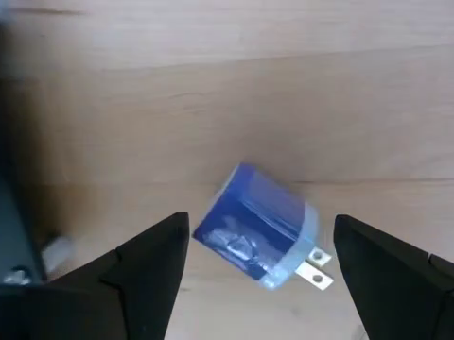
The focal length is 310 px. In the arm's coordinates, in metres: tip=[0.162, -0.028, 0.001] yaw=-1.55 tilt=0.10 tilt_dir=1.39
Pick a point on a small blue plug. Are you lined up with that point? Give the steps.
Small blue plug: at (254, 225)
Going straight down, the gripper lands at: (260, 226)
Gap right in the image ≈ -0.002 m
Gap up in the image ≈ 0.006 m
Image right, in the arm's axes = (cos(yaw), sin(yaw)) = (cos(-1.55), sin(-1.55)) = (0.021, -1.000)
Image up, in the arm's axes = (-sin(yaw), cos(yaw)) = (1.000, 0.021)
Move = gap right × image right + gap up × image up = -0.002 × (0.021, -1.000) + 0.006 × (1.000, 0.021) = (0.006, 0.002) m
Target = tip + move = (0.162, -0.028) + (0.006, 0.002) = (0.168, -0.026) m
Distance to move = √(0.006² + 0.002²) = 0.006 m
Lined up (within 0.02 m)? 0.006 < 0.02, so yes
